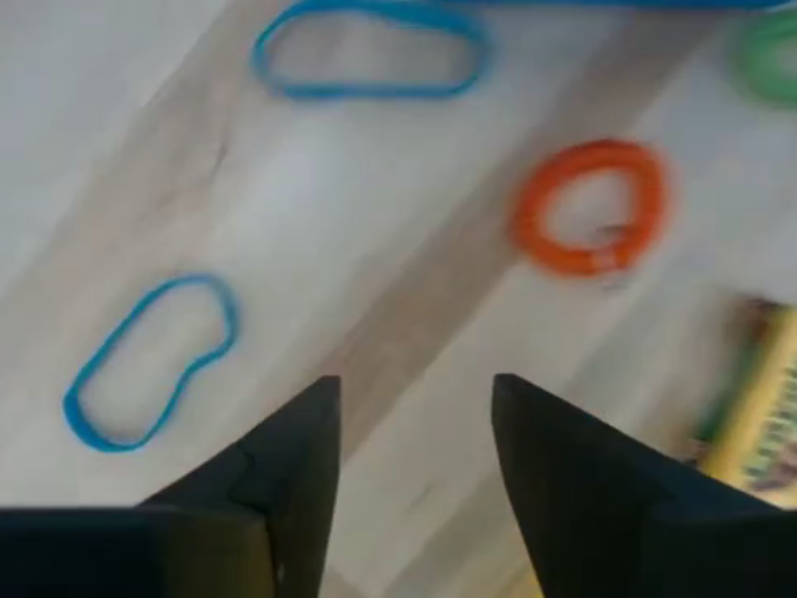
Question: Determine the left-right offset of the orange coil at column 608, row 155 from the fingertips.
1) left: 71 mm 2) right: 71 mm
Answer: 2)

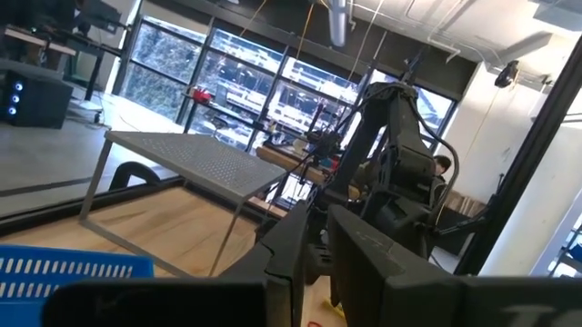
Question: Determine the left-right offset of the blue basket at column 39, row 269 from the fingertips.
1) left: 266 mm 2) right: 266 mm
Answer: 1)

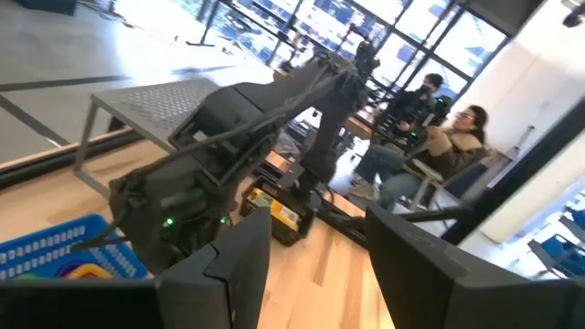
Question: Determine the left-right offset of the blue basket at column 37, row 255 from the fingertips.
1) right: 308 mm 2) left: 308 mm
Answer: 2)

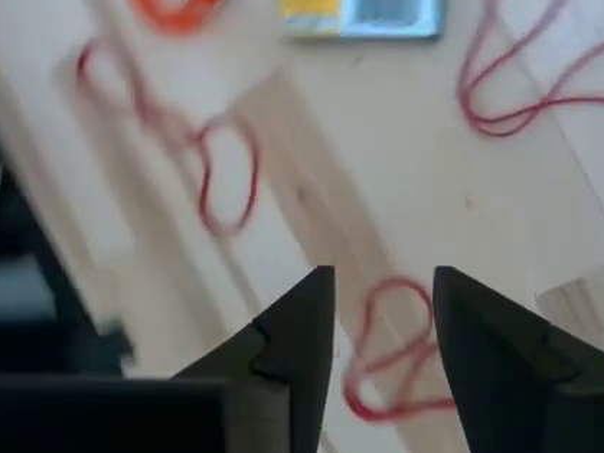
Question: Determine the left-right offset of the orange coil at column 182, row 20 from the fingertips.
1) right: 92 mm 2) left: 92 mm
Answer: 2)

